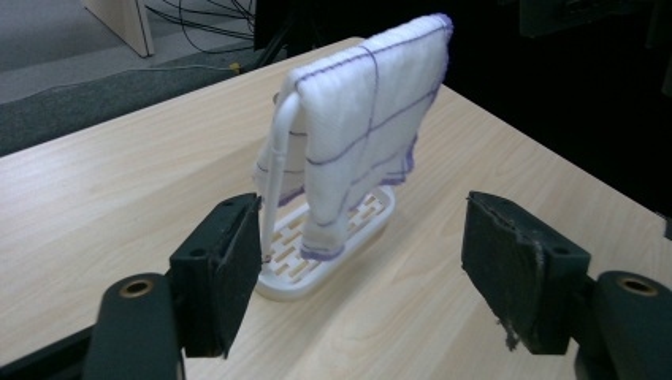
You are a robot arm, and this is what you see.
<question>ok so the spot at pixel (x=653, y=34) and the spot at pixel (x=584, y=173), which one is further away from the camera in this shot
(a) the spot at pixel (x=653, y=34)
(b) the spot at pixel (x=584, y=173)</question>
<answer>b</answer>
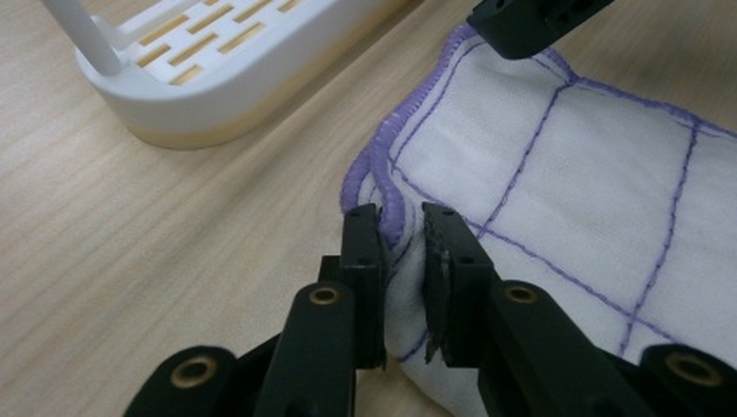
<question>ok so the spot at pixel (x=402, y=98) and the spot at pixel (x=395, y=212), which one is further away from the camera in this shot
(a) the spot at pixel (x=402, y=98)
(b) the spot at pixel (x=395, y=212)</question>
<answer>a</answer>
